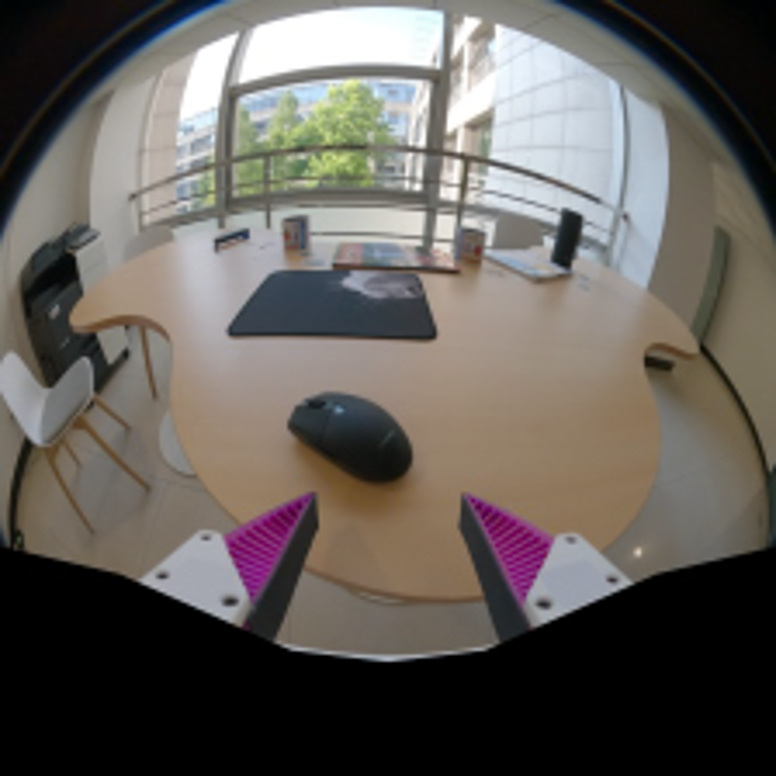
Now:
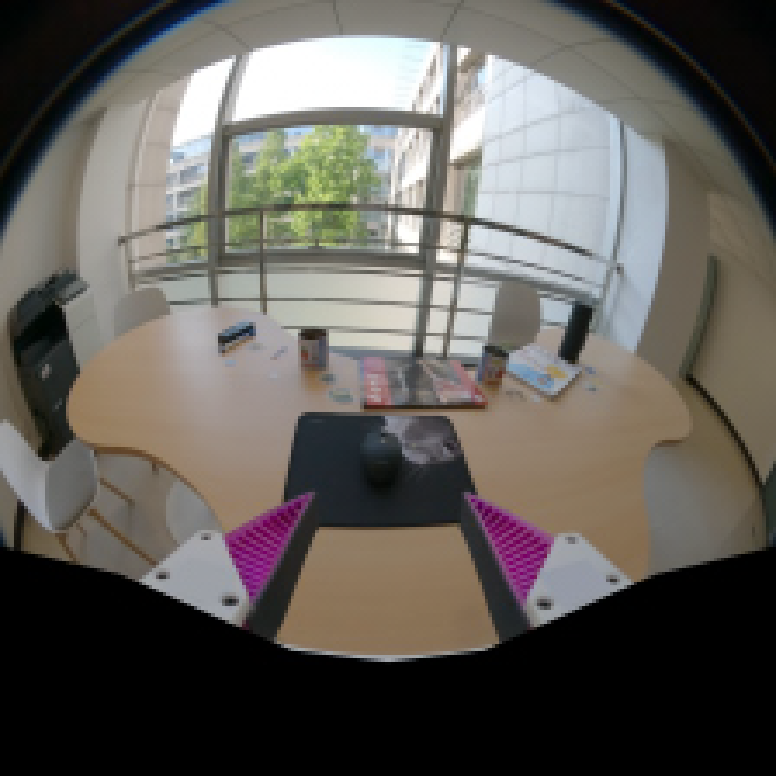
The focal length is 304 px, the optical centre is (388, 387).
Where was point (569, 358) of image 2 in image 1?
[562, 263]
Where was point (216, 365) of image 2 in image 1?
[211, 261]
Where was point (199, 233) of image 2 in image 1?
[207, 182]
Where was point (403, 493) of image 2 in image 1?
[351, 314]
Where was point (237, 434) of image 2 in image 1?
[211, 290]
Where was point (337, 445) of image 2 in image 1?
[299, 286]
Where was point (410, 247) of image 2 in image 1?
[414, 184]
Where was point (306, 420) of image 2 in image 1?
[275, 276]
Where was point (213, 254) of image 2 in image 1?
[220, 199]
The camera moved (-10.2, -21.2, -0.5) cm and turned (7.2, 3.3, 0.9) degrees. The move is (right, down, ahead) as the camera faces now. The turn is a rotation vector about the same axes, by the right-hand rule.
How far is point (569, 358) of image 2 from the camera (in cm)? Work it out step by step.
Same point in image 1: (562, 263)
Lens distortion: too large to triangulate
Depth ≈ 89.9 cm
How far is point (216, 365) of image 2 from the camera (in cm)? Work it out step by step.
Same point in image 1: (211, 261)
Lens distortion: too large to triangulate
Depth ≈ 69.8 cm
